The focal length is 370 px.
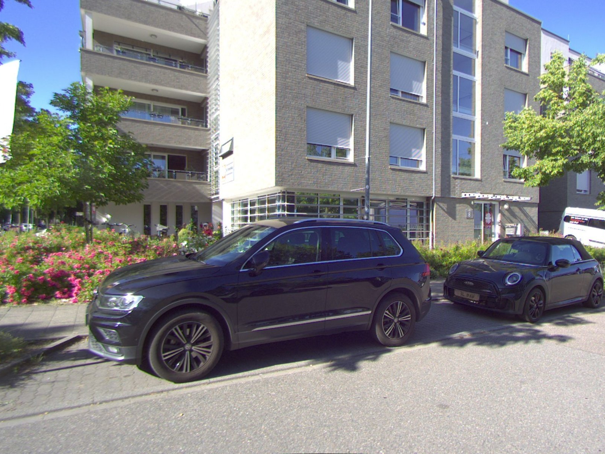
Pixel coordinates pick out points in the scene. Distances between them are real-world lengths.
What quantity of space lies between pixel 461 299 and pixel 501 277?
2.64 ft

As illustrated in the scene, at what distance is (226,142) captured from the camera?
17.9m

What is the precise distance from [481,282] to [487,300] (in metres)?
0.35

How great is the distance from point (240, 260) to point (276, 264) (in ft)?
1.29

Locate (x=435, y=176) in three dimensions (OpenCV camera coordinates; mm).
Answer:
(6067, -2192, 16524)

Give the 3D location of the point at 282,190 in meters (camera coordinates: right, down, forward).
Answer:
(-0.69, -1.26, 13.58)

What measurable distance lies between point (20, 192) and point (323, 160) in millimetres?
8938

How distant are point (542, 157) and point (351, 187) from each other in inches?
256

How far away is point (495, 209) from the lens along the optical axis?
61.7 feet

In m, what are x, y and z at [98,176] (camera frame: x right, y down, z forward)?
(-5.12, -1.22, 9.79)

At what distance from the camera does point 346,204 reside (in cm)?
1503

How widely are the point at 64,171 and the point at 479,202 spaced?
55.9ft

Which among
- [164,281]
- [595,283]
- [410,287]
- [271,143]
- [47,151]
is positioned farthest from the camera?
[271,143]

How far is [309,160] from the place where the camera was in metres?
13.5

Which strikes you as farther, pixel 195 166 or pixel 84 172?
pixel 195 166

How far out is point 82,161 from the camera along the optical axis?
391 inches

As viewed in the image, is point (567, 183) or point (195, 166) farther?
point (567, 183)

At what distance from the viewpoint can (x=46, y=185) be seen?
934 centimetres

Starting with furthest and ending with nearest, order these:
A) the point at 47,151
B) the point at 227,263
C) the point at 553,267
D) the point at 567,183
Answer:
1. the point at 567,183
2. the point at 47,151
3. the point at 553,267
4. the point at 227,263

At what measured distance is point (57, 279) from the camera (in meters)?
7.22

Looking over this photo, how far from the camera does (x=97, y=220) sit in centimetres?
2259

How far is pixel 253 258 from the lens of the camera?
13.2 feet

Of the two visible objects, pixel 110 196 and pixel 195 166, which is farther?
pixel 195 166
